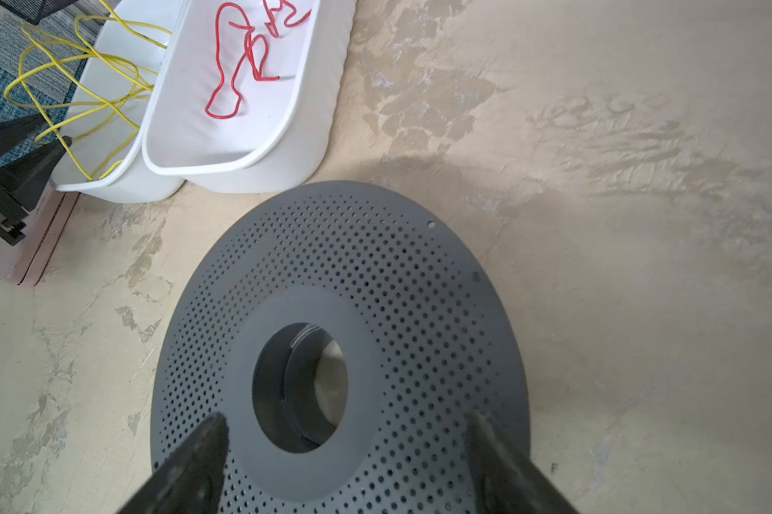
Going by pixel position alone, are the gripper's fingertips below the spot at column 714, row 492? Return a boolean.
false
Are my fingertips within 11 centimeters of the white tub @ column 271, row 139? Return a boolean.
false
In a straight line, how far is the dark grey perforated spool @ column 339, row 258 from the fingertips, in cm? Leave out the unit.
9
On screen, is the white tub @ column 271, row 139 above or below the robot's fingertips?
above
